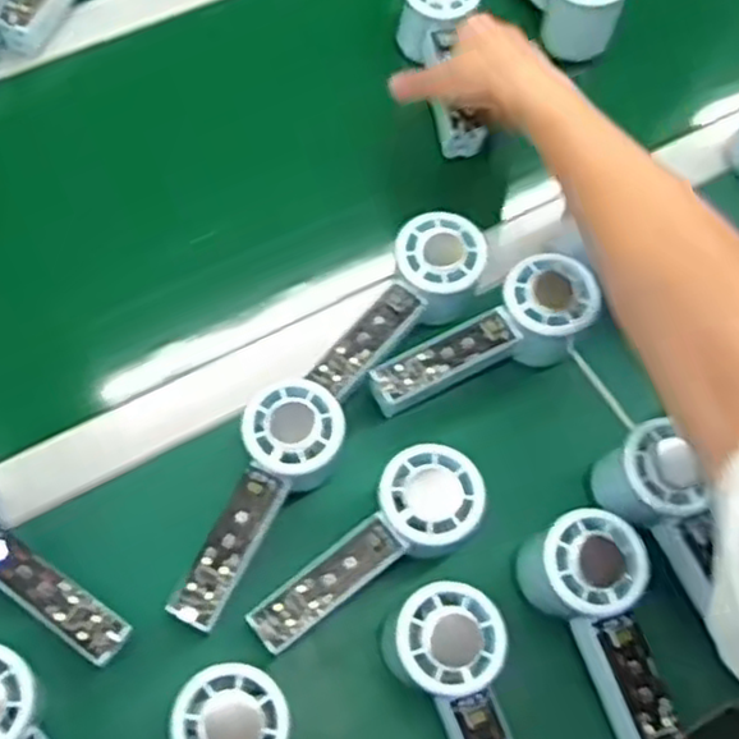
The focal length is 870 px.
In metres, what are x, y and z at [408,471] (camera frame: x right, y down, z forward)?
(0.022, 0.058, 0.497)

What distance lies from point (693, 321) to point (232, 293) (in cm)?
79.8

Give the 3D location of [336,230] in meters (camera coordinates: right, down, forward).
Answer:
(-0.043, -0.179, 1.128)

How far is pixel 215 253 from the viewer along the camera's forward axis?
3.683ft

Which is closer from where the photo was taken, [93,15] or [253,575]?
[253,575]

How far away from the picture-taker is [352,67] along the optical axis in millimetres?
1017

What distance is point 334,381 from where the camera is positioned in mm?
543

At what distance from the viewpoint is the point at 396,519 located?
1.594 ft

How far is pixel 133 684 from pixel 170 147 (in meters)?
0.722

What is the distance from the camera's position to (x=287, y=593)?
0.483 meters

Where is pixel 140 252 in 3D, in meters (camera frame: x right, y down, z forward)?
(-0.294, -0.150, 1.096)

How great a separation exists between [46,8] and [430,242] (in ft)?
1.214

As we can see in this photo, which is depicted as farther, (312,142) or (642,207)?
(312,142)

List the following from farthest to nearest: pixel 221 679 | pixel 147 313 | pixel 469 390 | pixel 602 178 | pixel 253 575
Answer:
1. pixel 147 313
2. pixel 469 390
3. pixel 253 575
4. pixel 602 178
5. pixel 221 679

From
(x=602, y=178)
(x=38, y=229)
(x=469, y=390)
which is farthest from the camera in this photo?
(x=38, y=229)

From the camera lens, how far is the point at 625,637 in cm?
48.4

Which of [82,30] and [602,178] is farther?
[82,30]

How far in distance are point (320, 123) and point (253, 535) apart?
2.273 feet

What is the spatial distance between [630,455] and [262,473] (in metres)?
0.214

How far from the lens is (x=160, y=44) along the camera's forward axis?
984mm

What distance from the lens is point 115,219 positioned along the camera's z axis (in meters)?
1.066

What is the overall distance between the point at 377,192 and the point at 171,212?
26.1cm

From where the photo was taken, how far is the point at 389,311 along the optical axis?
1.861ft
